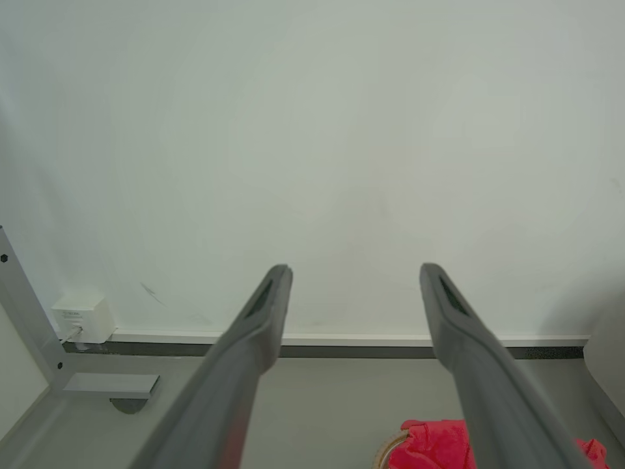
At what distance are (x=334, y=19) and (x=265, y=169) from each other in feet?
0.818

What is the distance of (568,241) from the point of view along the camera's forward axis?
577 mm

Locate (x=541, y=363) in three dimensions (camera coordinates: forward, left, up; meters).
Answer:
(0.695, -0.560, -0.315)

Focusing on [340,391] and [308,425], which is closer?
[308,425]

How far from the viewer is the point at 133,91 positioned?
0.530 meters

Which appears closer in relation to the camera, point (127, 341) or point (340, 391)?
point (340, 391)

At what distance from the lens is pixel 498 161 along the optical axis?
525mm

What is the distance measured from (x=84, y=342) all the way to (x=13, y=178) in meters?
0.352

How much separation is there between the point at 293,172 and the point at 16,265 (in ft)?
1.514

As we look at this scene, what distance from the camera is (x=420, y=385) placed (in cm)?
66.4

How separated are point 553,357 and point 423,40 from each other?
0.772m

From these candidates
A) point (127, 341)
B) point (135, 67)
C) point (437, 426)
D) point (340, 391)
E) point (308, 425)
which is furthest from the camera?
point (127, 341)

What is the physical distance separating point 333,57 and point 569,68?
370 mm

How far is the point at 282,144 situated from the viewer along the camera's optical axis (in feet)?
1.791

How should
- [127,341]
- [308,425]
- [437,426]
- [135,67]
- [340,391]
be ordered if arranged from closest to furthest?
[437,426], [135,67], [308,425], [340,391], [127,341]

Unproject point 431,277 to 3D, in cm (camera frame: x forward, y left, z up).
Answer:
(9.3, -3.6, -1.3)

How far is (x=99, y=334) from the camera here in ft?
2.298

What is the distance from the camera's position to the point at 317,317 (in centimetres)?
70.1

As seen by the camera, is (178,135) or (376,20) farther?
(178,135)

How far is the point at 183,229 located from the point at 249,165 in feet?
0.606

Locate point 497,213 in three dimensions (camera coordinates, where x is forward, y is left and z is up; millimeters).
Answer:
(565, -349, 40)

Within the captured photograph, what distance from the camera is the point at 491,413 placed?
0.183 feet

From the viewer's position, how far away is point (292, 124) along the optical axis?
530mm
